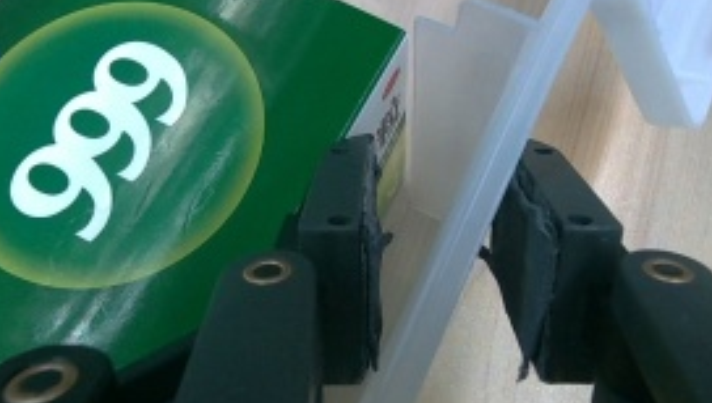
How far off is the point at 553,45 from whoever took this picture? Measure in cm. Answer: 7.8cm
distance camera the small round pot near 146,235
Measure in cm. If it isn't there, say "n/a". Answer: n/a
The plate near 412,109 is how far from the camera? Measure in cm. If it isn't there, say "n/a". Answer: n/a
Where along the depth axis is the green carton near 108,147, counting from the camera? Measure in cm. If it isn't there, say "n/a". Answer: 10.2cm
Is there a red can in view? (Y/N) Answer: N
